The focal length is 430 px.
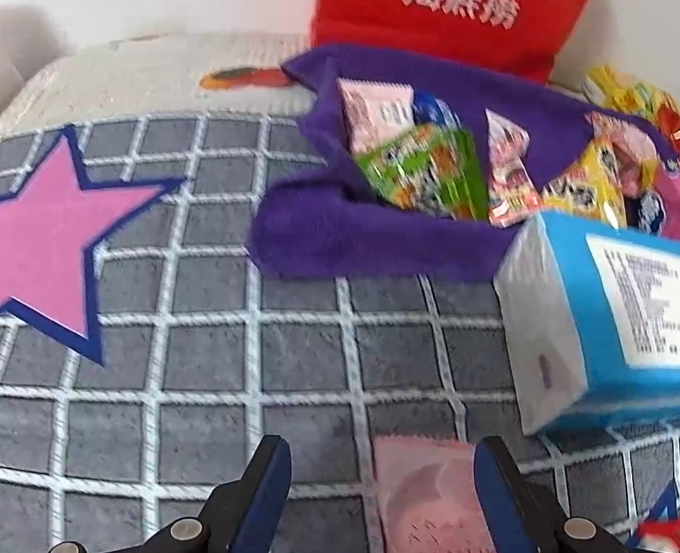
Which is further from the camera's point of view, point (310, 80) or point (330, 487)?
point (310, 80)

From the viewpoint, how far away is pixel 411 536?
122 millimetres

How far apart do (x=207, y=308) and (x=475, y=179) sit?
0.142m

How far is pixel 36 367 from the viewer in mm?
158

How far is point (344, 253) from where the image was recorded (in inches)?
7.79

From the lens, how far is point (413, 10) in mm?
303

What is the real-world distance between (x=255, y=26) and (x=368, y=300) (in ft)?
1.173

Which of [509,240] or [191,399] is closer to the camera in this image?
[191,399]

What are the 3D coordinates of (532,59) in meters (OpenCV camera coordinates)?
(0.168, -0.206, 0.333)

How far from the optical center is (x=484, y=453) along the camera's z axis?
101mm

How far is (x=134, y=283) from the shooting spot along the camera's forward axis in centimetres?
19.3

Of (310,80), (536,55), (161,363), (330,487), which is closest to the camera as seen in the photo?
(330,487)

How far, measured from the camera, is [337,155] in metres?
0.194

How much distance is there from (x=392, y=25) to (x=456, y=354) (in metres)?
0.277

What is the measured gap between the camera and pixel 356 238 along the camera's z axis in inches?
7.54

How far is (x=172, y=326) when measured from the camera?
182 mm

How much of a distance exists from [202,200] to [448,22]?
0.249 m

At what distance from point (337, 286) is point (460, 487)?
108mm

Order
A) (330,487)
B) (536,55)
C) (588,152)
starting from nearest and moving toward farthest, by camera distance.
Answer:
(330,487) → (588,152) → (536,55)

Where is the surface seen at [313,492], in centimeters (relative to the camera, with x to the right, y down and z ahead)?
(-1.1, 7.9, 14.5)

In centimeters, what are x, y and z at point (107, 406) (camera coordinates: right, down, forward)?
(-9.7, 5.0, 15.4)

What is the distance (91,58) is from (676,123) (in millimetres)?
605
